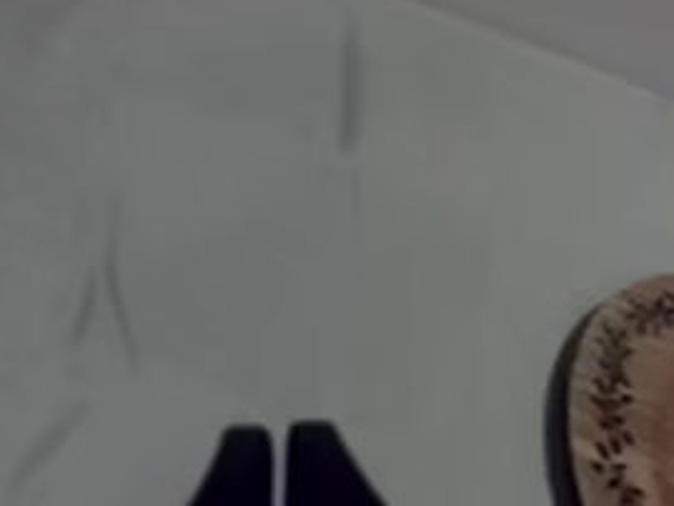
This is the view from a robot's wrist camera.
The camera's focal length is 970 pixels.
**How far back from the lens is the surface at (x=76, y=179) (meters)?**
Around 0.429 m.

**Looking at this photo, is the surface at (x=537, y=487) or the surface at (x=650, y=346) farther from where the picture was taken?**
The surface at (x=650, y=346).

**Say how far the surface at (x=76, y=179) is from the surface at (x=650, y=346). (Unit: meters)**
Around 0.283 m.

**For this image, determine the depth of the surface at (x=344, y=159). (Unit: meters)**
Around 0.504 m.

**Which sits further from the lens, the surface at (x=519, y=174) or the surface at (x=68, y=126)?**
The surface at (x=519, y=174).

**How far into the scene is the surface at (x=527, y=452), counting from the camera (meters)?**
Around 0.391 m.

